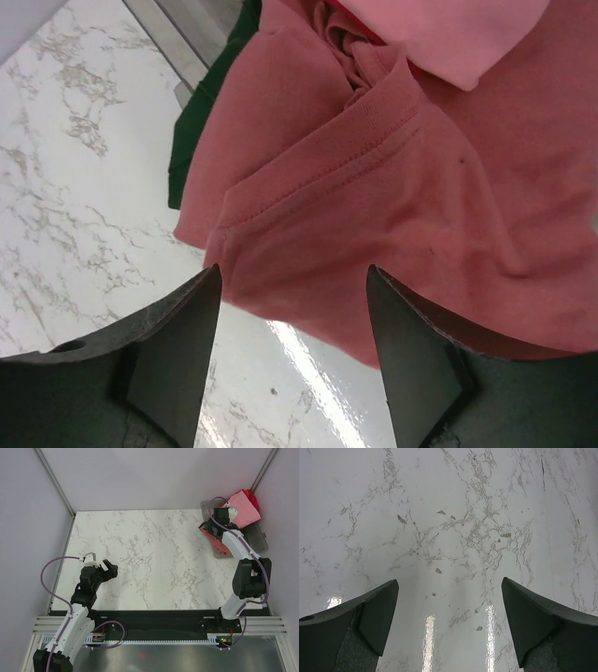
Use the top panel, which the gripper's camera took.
From the fingertips, the distance to the dusty brick-red t-shirt at pixel x=374, y=196 comes to 2 inches.
